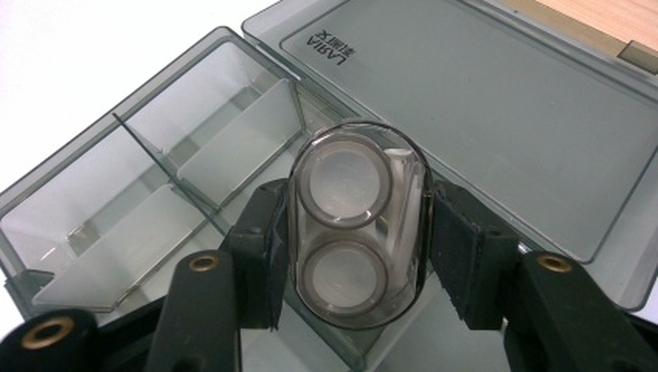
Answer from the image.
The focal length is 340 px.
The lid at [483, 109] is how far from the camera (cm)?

16.8

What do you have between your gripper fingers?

I have a small clear case with rounded ends and two round compartments between my fingers.

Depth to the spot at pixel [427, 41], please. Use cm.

18.8

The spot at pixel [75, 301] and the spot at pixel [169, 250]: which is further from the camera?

spot at pixel [169, 250]

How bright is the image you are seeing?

The image is brightly lit, with the white background looking nearly washed out.

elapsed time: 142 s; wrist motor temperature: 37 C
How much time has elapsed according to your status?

142 seconds have elapsed.

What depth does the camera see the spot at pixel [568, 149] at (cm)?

15.7

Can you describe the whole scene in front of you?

My black gripper is holding a small clear case with rounded ends and two round compartments inside. Below it is an open, transparent grey plastic box with dividers, and its flat lid is folded out to the side. The surface around the box is white, with a light wood-coloured area in the upper right corner.

